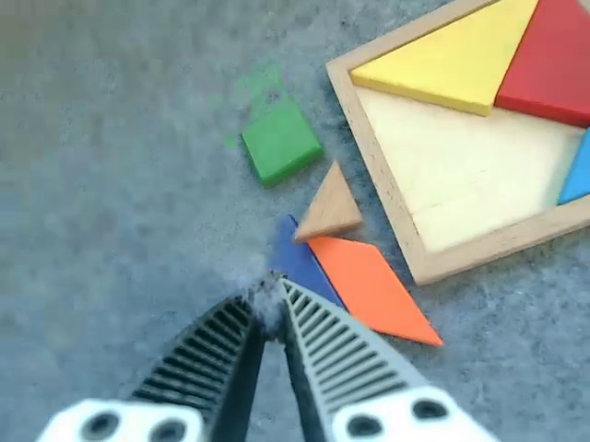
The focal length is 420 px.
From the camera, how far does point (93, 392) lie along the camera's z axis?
22.2 cm

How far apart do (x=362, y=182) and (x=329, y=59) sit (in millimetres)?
76

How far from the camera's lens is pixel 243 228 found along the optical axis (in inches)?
8.56

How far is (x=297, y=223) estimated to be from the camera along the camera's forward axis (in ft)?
0.67

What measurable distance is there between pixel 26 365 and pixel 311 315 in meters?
0.22

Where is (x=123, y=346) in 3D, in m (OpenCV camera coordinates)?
(-0.092, 0.067, 0.223)

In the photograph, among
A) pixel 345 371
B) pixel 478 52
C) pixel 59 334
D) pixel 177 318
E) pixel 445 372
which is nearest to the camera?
pixel 345 371

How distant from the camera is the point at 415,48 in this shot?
0.20 metres

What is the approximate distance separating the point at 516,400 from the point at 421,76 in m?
0.14

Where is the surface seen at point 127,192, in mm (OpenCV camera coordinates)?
(-102, -17, 253)

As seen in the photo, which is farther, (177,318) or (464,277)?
(177,318)

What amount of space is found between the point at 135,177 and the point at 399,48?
0.17 metres

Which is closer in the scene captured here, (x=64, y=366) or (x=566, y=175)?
(x=566, y=175)

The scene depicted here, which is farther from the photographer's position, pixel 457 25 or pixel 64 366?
pixel 64 366

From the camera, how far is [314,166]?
0.21 meters

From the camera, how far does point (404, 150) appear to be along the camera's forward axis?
195 mm

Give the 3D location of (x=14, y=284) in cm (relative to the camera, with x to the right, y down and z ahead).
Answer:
(-18.0, 4.0, 26.7)

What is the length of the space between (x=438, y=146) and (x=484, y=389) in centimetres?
10.3

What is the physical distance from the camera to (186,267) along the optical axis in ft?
0.73

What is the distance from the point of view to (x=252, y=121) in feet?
0.77

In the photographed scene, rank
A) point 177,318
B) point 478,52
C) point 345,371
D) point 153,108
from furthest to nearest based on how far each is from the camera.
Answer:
1. point 153,108
2. point 177,318
3. point 478,52
4. point 345,371

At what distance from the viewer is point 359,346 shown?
92 millimetres

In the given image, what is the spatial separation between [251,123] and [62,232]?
0.14m
